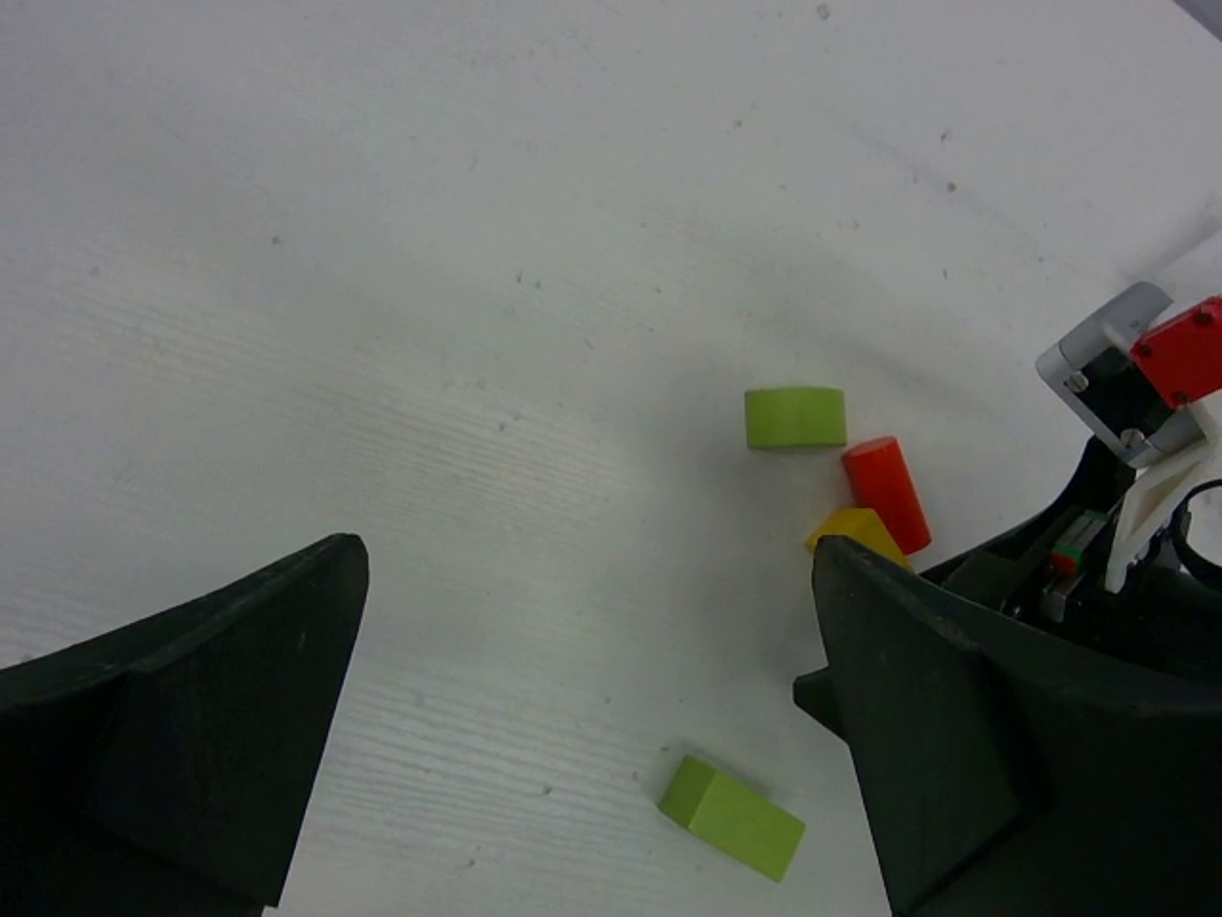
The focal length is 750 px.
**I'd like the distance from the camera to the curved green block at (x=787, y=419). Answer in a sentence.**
In this image, the depth of the curved green block at (x=787, y=419) is roughly 320 mm.

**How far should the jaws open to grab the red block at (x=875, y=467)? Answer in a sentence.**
The red block at (x=875, y=467) is roughly 23 mm across.

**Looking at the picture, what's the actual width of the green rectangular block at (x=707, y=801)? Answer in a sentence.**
The width across the green rectangular block at (x=707, y=801) works out to 25 mm.

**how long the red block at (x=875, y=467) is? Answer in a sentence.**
End to end, the red block at (x=875, y=467) spans about 53 mm.

